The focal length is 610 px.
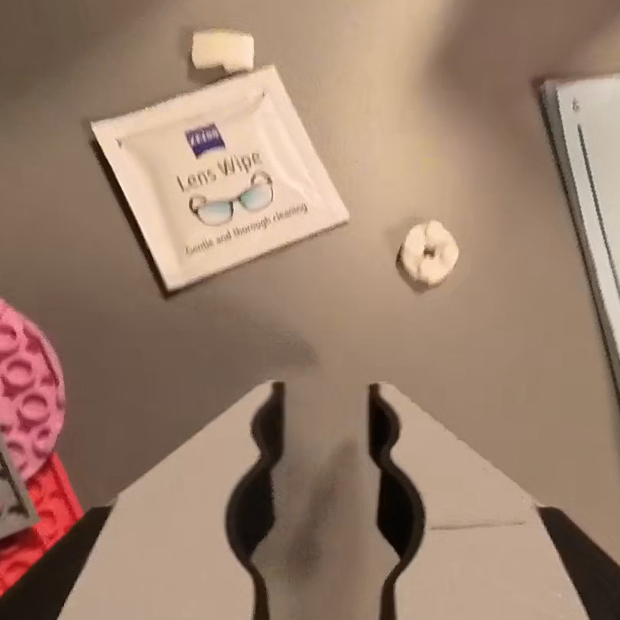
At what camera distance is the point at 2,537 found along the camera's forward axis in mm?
125

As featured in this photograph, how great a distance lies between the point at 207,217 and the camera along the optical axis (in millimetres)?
177

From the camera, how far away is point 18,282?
0.553 ft

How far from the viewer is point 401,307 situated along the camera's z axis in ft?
0.578

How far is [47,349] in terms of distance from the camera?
0.145 metres

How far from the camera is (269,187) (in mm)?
183

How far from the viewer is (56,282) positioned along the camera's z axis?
169mm

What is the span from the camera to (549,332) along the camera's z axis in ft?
0.585
